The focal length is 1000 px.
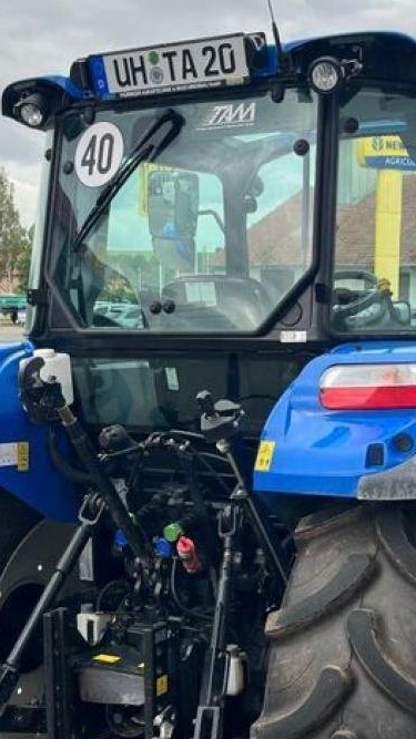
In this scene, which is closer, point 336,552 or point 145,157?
point 336,552

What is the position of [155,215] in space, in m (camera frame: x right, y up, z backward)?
(-0.15, 0.45, -3.01)

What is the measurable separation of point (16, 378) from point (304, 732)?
1385 millimetres

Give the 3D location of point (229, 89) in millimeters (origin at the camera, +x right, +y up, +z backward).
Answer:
(60, 765, -2803)

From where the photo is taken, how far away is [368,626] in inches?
78.8

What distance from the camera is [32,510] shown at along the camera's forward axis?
3.02 m

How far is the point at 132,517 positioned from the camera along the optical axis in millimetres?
2766

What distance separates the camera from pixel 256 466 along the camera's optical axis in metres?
2.20

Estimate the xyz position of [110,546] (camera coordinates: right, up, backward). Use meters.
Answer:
(-0.29, -0.54, -3.00)

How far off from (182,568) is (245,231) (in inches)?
38.0

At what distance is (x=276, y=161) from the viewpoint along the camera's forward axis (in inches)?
109

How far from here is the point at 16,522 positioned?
2.97 meters

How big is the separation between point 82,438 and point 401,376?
92 centimetres

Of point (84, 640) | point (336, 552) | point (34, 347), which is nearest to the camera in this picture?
point (336, 552)

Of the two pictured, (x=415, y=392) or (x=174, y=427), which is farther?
(x=174, y=427)

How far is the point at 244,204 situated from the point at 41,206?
72 cm

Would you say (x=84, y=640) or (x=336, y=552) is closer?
(x=336, y=552)

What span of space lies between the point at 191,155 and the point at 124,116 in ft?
0.85

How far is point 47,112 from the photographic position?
316 centimetres

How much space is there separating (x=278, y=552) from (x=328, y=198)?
94 cm

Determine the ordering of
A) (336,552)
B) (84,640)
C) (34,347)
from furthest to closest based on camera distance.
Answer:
1. (34,347)
2. (84,640)
3. (336,552)

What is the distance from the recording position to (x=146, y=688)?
2432 mm

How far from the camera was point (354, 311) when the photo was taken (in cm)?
269
